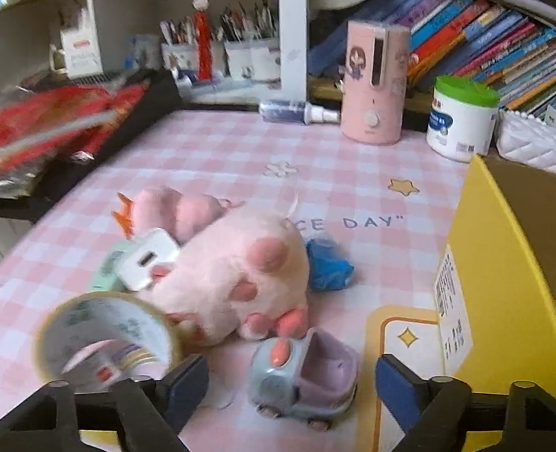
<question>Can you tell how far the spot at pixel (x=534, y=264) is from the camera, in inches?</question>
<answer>5.2 in</answer>
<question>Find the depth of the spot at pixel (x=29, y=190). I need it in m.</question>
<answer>0.415 m</answer>
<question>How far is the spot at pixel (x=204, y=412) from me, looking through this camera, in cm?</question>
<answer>20.6 cm</answer>
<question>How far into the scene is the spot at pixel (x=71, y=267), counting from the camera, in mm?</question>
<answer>315 mm</answer>
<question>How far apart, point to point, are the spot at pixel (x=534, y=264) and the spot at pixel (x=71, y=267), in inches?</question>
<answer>13.9 in</answer>
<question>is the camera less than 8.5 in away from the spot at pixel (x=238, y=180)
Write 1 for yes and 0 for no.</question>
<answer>0</answer>
